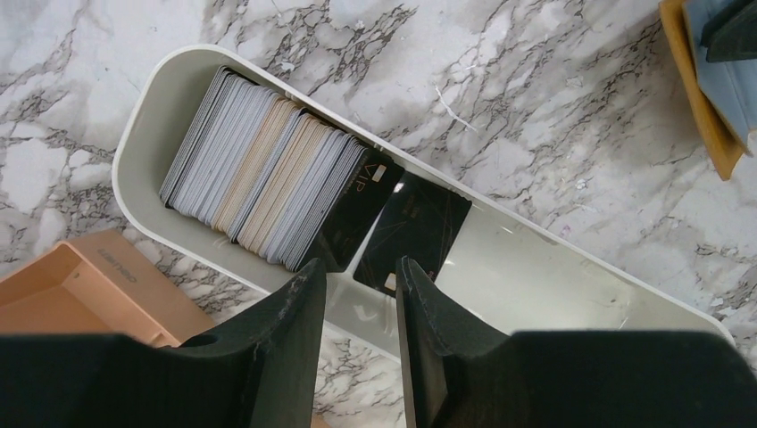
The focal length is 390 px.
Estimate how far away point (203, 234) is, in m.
0.219
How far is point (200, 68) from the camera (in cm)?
20.0
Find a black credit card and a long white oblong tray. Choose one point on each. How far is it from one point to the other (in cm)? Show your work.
Black credit card: at (424, 213), depth ≈ 26.5 cm
Long white oblong tray: at (527, 281), depth ≈ 27.7 cm
Difference across the image ≈ 8.9 cm
Depth difference = 27.7 - 26.5 = 1.2 cm
Distance = √(difference across the image² + depth difference²) = √(8.9² + 1.2²) = 9.0 cm
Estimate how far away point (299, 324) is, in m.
0.091
